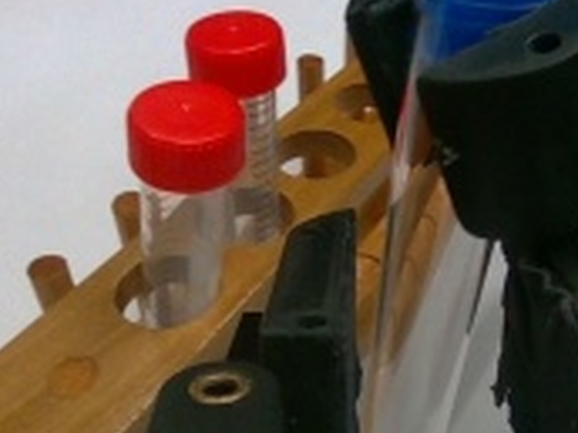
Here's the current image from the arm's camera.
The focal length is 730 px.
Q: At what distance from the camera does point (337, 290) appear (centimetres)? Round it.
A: 8 cm
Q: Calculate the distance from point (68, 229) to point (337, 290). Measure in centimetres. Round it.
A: 24 cm
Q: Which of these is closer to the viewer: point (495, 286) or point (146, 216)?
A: point (146, 216)
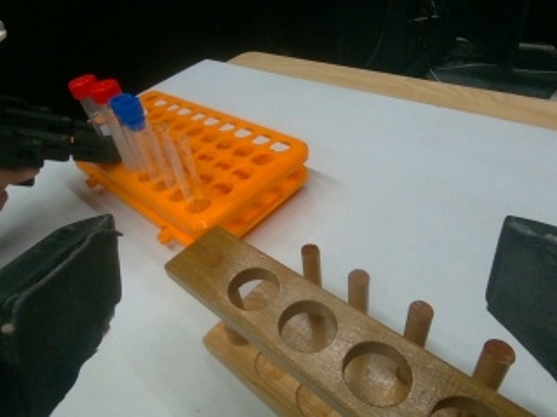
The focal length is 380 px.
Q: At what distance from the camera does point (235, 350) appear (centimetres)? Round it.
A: 22 cm
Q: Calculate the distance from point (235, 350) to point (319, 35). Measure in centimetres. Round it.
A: 159 cm
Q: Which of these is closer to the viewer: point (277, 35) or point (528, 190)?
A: point (528, 190)
